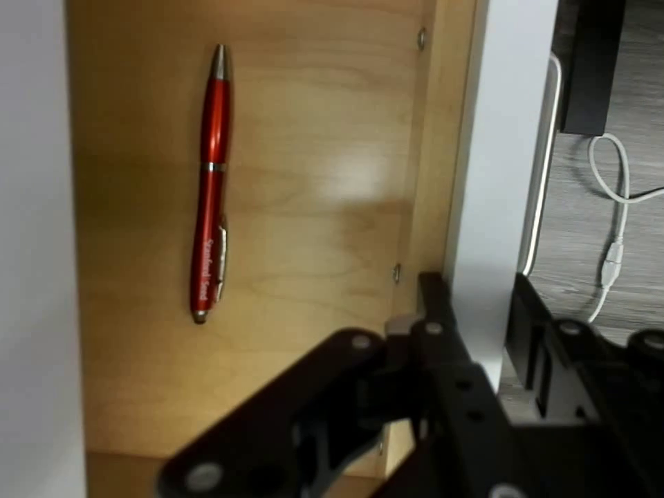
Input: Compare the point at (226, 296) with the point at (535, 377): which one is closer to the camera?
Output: The point at (535, 377)
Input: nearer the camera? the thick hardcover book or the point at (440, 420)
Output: No thick hardcover book in view
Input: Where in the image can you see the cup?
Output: No cup in view
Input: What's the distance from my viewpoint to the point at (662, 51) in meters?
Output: 0.855 m
